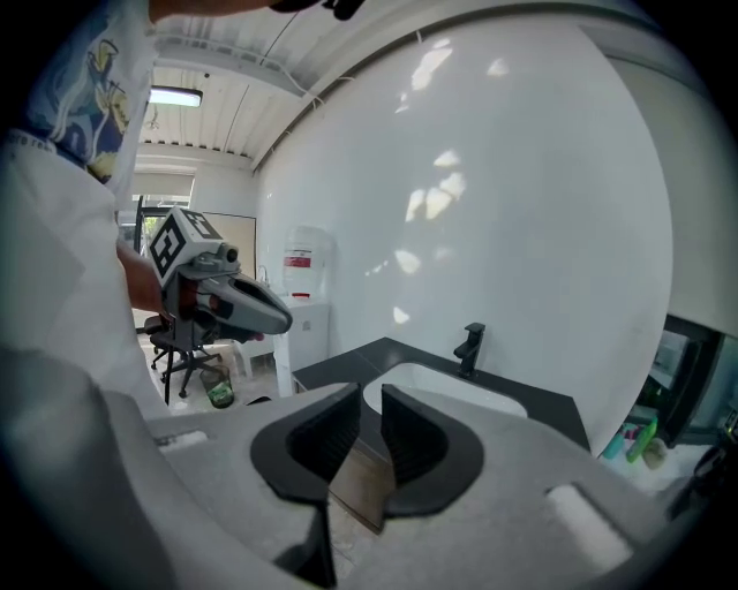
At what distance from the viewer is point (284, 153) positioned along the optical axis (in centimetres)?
169.8

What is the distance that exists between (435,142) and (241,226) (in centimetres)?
298.8

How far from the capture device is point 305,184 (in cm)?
130.7

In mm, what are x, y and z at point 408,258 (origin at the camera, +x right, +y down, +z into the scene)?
(167, -152, 728)

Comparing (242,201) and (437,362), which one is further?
(242,201)

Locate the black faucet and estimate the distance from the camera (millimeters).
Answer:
[471, 342], 504 millimeters

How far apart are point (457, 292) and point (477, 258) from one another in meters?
0.141

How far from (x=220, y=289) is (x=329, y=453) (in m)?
0.181

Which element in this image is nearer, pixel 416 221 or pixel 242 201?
pixel 416 221

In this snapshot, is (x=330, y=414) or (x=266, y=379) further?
(x=266, y=379)

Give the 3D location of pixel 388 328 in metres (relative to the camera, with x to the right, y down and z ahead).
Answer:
(0.087, 0.168, 0.824)

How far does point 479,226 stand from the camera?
0.530m

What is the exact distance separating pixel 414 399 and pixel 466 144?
850mm

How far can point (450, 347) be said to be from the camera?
2.056 ft

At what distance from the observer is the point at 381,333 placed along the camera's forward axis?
852 mm

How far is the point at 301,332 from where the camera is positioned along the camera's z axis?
3.182ft

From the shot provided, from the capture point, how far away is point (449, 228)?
0.603m

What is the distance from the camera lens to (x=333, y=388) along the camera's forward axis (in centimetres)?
9.5
